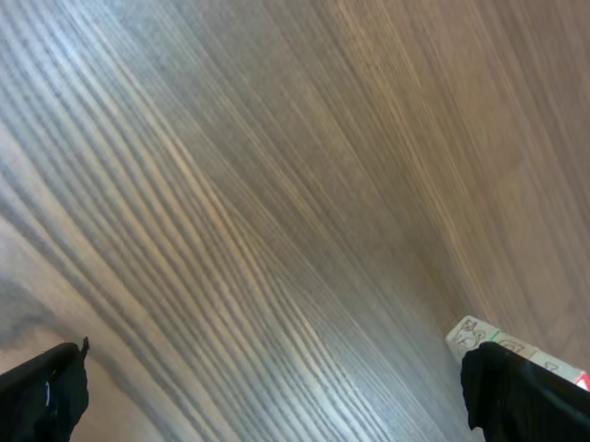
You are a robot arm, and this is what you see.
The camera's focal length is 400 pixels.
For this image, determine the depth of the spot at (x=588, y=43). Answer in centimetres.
Roughly 33.7 centimetres.
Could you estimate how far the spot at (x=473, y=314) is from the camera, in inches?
13.1 inches.
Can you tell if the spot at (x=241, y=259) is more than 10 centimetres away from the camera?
Yep.
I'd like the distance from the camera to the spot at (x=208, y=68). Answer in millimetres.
217 millimetres, roughly.
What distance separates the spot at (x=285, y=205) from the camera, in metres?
The camera is 0.249 metres from the spot at (x=285, y=205).
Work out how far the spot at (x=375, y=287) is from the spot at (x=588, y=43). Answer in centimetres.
I'd say 27.4 centimetres.
